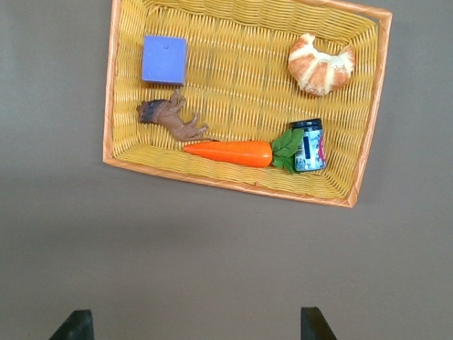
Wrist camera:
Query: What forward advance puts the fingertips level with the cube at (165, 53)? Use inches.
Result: roughly 14.4 inches
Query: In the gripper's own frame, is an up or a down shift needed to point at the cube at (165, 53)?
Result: up
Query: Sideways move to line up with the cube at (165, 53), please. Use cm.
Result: left by 6.5 centimeters
